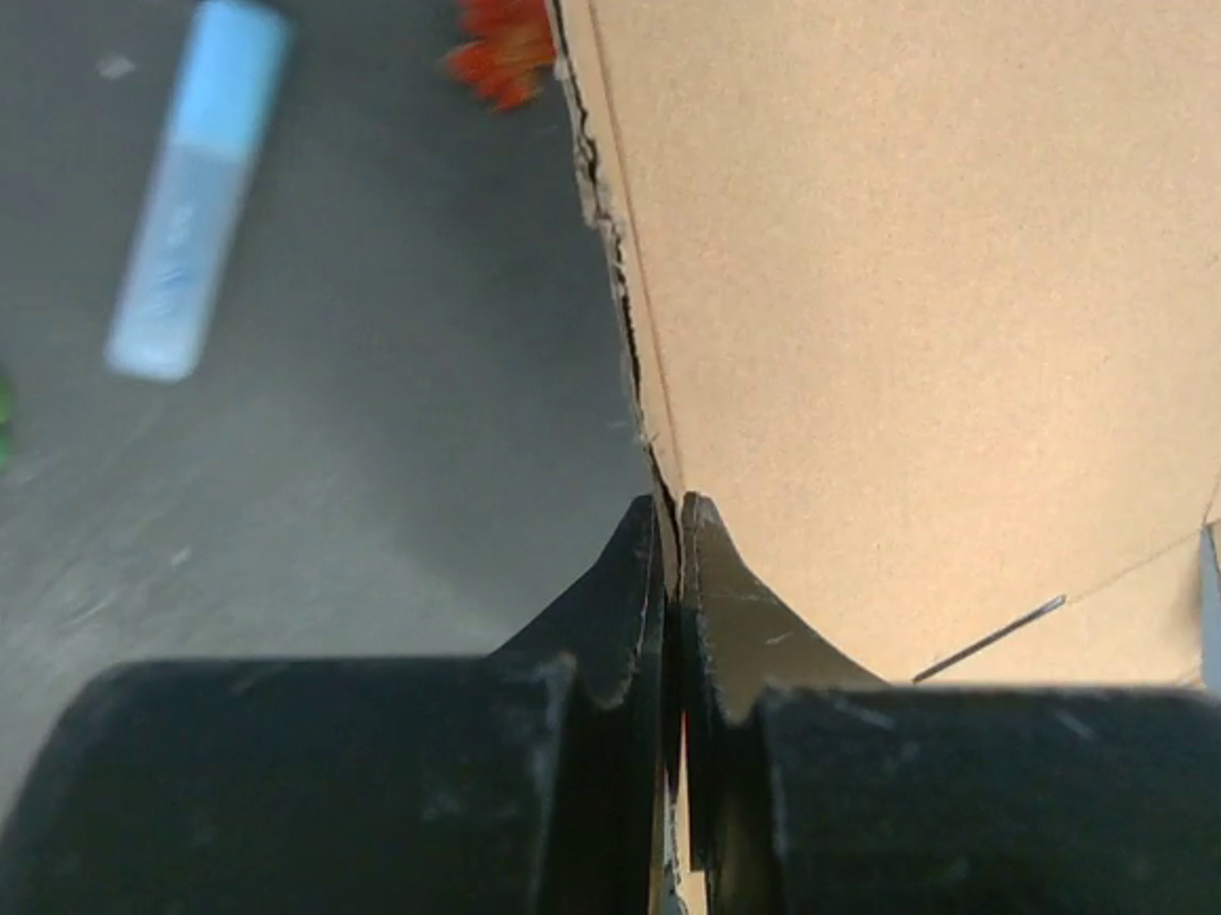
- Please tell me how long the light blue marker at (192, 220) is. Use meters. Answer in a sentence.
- A ruler laid along the light blue marker at (192, 220) would read about 0.123 m.
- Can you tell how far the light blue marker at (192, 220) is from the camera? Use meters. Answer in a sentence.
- Measured from the camera, the light blue marker at (192, 220) is 0.260 m away.
